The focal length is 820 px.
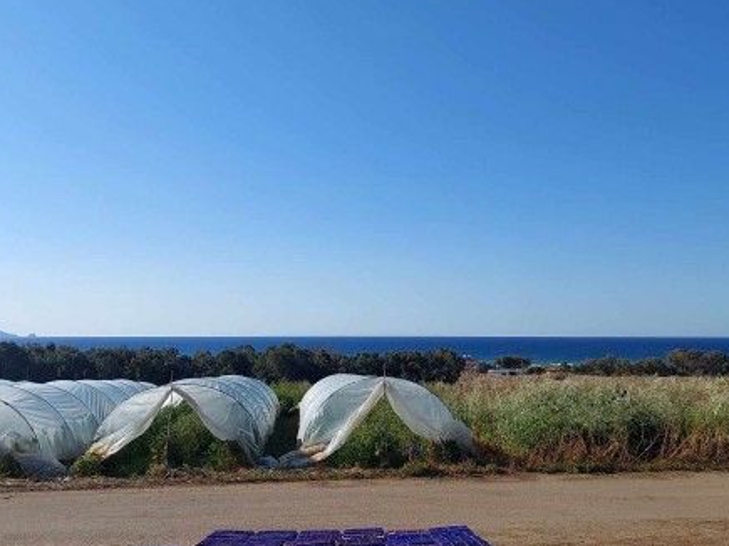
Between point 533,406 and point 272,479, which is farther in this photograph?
point 533,406

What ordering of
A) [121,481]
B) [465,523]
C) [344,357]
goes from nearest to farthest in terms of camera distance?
[465,523], [121,481], [344,357]

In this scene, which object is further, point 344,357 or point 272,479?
point 344,357

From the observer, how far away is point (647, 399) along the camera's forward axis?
18843mm

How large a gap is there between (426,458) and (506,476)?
1.74 metres

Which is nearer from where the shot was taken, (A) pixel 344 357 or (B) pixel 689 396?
(B) pixel 689 396

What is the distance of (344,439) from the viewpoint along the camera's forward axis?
1706 cm

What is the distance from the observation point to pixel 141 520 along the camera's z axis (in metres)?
11.9

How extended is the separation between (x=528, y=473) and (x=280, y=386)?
59.6 ft

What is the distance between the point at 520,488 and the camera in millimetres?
14272

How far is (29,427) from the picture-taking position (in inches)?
695

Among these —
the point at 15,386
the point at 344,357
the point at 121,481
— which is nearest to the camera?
the point at 121,481

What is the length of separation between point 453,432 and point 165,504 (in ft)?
21.1

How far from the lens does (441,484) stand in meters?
14.7

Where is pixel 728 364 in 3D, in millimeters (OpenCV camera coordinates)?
(25403, 6409, 56163)

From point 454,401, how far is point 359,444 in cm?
576

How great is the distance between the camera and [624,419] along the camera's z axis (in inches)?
684

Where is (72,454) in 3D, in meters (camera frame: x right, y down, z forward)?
(-6.62, 4.15, 18.60)

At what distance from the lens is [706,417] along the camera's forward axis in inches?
717

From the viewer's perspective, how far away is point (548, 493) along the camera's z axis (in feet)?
45.2

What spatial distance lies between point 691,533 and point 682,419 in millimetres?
7592

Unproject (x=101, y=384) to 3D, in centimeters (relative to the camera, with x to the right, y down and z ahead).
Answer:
(-821, 351, 2565)

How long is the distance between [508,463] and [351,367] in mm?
28256
